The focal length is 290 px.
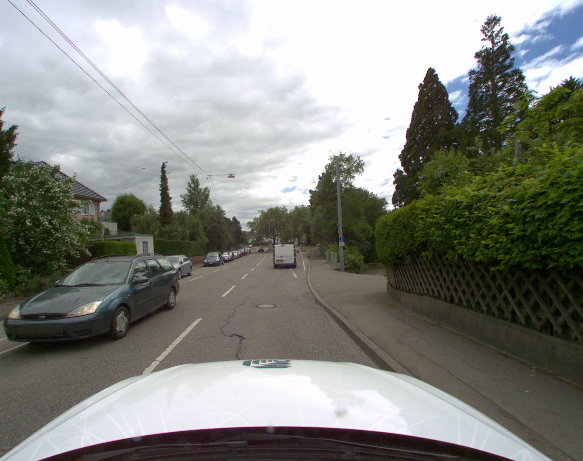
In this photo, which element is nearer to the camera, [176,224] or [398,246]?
[398,246]

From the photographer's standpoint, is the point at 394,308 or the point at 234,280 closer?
the point at 394,308

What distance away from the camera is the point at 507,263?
12.8 ft

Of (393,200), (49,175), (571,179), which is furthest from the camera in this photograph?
(393,200)

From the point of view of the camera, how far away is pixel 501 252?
3.72 m

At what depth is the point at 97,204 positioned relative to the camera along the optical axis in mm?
32672

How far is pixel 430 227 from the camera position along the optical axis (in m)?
5.13

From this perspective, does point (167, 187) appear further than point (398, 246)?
Yes

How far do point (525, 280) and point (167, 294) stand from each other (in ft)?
22.9

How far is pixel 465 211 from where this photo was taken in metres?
4.39

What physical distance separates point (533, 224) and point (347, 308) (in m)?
4.04

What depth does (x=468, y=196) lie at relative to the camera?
437cm

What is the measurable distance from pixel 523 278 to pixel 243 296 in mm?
6955

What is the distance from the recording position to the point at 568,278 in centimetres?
317

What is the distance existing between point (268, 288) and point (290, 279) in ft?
11.9

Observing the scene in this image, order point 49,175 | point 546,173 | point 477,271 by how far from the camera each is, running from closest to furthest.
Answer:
1. point 546,173
2. point 477,271
3. point 49,175

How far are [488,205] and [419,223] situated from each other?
166 cm

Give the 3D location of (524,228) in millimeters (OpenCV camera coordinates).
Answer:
(2437, -6, 3400)

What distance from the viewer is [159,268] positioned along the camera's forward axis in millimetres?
7328

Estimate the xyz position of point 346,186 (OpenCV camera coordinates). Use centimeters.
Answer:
(686, -549, 3944)

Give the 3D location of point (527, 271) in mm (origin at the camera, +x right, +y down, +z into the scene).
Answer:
(2660, 474, 3625)

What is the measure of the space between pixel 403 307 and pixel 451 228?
8.87 feet

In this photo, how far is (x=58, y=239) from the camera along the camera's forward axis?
11.0 meters
